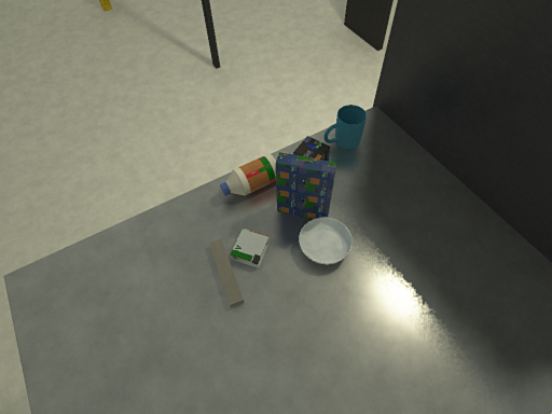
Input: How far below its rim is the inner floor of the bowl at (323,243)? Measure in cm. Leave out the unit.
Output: 2.3
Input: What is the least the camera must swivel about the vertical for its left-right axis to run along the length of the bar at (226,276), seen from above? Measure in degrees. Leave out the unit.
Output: 68
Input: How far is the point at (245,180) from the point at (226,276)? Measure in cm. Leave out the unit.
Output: 22.0
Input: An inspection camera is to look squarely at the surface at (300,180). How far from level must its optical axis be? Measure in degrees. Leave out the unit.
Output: 0
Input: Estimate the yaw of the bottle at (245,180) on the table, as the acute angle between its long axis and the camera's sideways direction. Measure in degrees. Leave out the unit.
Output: 31
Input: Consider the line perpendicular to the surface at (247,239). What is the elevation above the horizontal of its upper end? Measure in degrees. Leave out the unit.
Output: 90
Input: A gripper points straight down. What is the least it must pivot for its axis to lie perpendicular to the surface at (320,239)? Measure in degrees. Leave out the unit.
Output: 0
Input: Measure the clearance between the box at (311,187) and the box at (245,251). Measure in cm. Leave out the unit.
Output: 7.9
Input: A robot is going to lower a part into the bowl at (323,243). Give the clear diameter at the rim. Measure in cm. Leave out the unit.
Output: 10.8
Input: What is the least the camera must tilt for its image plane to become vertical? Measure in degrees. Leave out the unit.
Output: 55
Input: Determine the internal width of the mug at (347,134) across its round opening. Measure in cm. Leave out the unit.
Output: 6.9
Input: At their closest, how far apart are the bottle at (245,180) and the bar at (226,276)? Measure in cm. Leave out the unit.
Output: 10.6
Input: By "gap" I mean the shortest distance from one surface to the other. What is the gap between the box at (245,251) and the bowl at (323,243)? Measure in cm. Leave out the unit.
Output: 6.4
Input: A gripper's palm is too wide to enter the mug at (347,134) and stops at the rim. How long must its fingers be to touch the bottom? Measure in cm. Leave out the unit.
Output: 8.1
